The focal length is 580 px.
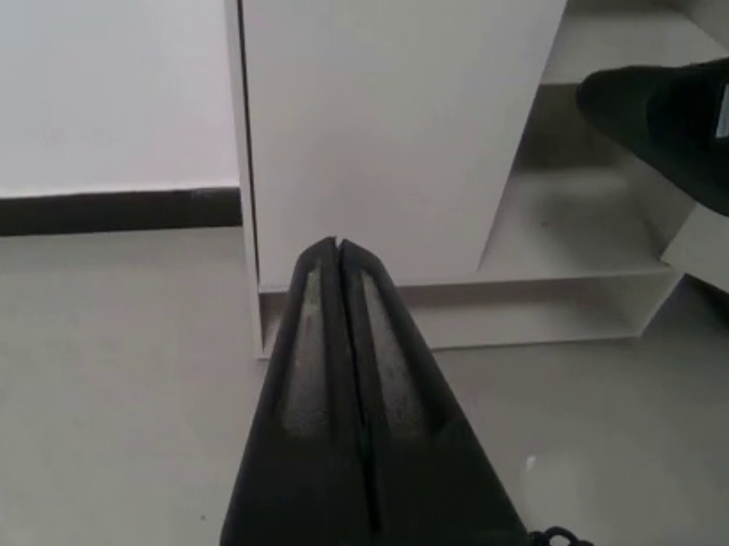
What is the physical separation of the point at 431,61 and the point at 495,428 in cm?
41.2

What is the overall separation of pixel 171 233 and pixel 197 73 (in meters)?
0.224

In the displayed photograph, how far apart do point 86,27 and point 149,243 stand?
279mm

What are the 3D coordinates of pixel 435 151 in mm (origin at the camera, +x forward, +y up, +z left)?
(493, 102, -56)

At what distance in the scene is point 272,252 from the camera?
542 millimetres

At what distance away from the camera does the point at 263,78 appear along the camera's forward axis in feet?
1.356

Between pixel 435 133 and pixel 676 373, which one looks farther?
pixel 676 373

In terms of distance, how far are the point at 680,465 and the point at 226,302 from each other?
1.800 ft

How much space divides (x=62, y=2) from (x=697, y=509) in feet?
2.786

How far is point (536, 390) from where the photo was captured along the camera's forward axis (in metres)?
0.701

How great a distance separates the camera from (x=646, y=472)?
65.0 centimetres

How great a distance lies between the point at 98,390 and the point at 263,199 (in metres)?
0.319

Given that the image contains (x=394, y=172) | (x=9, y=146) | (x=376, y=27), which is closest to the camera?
(x=376, y=27)

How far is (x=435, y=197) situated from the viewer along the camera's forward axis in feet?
1.740

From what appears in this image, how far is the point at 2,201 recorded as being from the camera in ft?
2.273

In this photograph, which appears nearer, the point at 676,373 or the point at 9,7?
the point at 9,7

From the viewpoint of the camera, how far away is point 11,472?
547 millimetres

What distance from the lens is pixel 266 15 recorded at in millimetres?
382

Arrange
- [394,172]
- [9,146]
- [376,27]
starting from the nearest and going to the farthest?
[376,27] → [394,172] → [9,146]

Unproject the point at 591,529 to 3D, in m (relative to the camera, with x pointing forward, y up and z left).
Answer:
(0.600, -0.258, -0.225)

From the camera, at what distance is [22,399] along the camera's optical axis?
597 millimetres

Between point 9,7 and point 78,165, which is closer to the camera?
point 9,7

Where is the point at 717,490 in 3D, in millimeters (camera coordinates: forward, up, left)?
(647, -231, -370)
